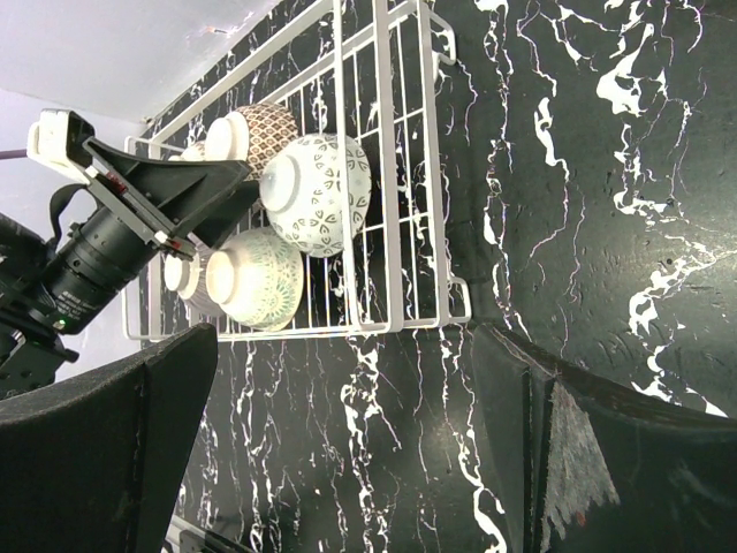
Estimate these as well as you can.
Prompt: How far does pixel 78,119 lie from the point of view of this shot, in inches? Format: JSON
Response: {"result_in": 14.7}

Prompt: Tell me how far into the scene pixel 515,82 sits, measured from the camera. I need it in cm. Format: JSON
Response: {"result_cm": 35.2}

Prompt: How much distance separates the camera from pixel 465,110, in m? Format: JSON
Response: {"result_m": 0.382}

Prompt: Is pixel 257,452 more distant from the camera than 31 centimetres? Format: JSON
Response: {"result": true}

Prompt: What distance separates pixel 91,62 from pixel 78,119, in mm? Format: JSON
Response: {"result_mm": 449}

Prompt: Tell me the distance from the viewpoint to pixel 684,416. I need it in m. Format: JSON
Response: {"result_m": 0.071}

